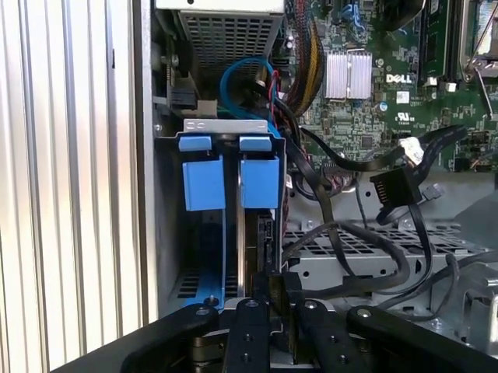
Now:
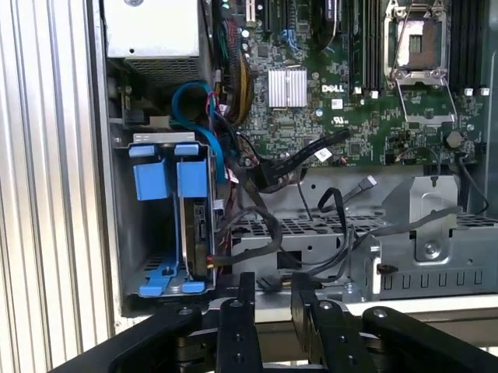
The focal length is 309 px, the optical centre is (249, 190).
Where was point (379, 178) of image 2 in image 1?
[445, 186]
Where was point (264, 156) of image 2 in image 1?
[315, 156]
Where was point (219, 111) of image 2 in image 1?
[278, 98]
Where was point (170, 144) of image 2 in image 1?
[232, 135]
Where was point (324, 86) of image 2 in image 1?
[388, 76]
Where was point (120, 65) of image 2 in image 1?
[167, 25]
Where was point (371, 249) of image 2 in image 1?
[488, 282]
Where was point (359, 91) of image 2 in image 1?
[434, 82]
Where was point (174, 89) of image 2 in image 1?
[224, 67]
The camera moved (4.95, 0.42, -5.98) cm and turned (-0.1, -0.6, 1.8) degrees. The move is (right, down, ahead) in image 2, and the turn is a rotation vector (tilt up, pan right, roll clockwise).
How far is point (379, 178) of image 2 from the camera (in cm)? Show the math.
Same point in image 1: (445, 186)
Lens distortion: small
With the camera's turn undone = (445, 186) rotated by (0.1, 0.6, -1.8) degrees = (449, 179)
Disparity in x = 449 - 379 = 70 px
Pixels from centre = 449 - 249 = 200 px
Depth = (focal length × move right - pixels from centre × move ahead) / disparity = (309 × 4.95 - 200 × (-5.98)) / 70 = (1529.55 - (-1196)) / 70 = 2725.55 / 70 = 38.9 cm
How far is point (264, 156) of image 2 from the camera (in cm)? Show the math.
Same point in image 1: (315, 156)
Lens distortion: small
With the camera's turn undone = (315, 156) rotated by (0.1, 0.6, -1.8) degrees = (317, 153)
Disparity in x = 317 - 264 = 53 px
Pixels from centre = 317 - 249 = 68 px
Depth = (focal length × move right - pixels from centre × move ahead) / disparity = (309 × 4.95 - 68 × (-5.98)) / 53 = (1529.55 - (-406.64)) / 53 = 1936.19 / 53 = 36.5 cm
